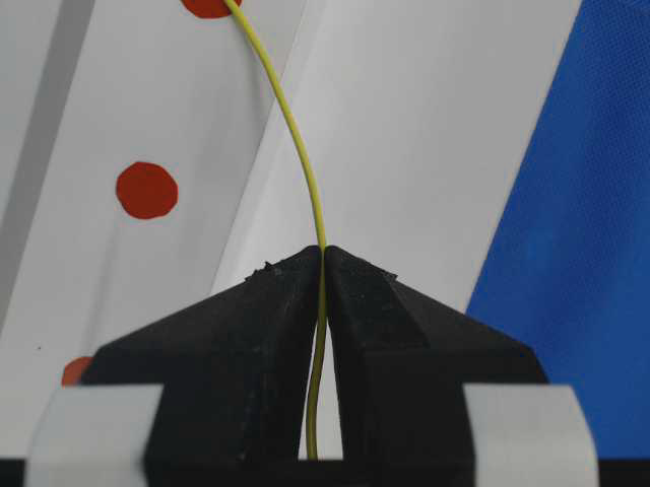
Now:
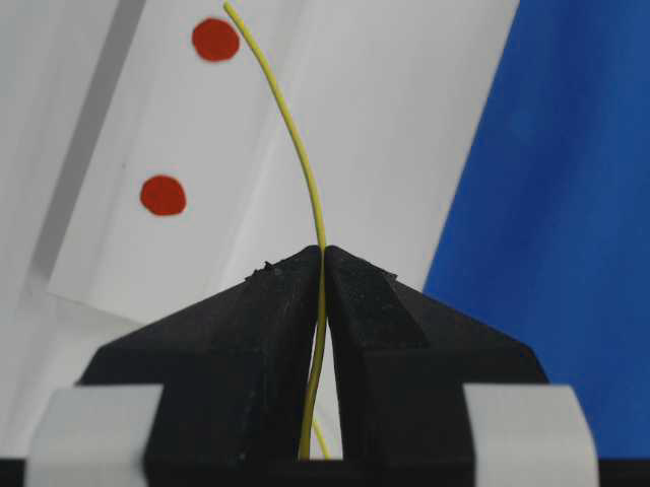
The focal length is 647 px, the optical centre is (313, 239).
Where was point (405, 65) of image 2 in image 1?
[399, 190]
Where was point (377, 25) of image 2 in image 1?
[363, 143]
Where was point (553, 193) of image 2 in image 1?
[579, 328]
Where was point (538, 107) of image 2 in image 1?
[567, 226]
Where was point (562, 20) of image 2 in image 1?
[603, 117]
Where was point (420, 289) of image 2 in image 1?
hidden
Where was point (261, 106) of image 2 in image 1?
[210, 268]
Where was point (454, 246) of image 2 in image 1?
hidden
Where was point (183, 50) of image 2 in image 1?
[105, 205]
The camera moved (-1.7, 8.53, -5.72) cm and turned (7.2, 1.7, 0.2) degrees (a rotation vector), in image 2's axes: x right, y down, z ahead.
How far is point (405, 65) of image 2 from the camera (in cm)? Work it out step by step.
Match in image 1: (399, 190)
Lens distortion: small
Corrected for the turn = (399, 190) rotated by (-7.2, -1.7, -0.2) degrees = (379, 271)
Disparity in y = 271 - 65 = 206 px
Pixels from centre = 271 - 239 = 32 px
Depth = (focal length · move down - pixels from centre · move ahead) / disparity = (647 · 8.53 - 32 · (-5.72)) / 206 = (5518.91 - (-183.04)) / 206 = 5701.95 / 206 = 27.7 cm
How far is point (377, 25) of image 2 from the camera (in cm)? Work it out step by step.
Match in image 1: (363, 143)
Lens distortion: small
Corrected for the turn = (363, 143) rotated by (-7.2, -1.7, -0.2) degrees = (343, 225)
Disparity in y = 225 - 25 = 200 px
Pixels from centre = 225 - 239 = -14 px
Depth = (focal length · move down - pixels from centre · move ahead) / disparity = (647 · 8.53 - (-14) · (-5.72)) / 200 = (5518.91 - 80.08) / 200 = 5438.83 / 200 = 27.2 cm
